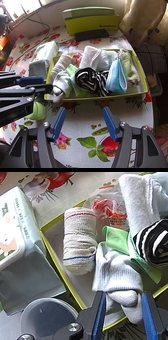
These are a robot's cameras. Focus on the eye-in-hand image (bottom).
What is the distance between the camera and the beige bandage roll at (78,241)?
The camera is 18.9 cm from the beige bandage roll at (78,241).
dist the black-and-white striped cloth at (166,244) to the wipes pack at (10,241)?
About 17.9 cm.
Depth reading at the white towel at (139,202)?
18.0 cm, roughly.
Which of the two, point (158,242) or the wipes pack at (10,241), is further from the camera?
The wipes pack at (10,241), I'd say.
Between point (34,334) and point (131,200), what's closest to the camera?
It looks like point (34,334) is nearer.
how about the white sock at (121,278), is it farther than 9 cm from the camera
yes
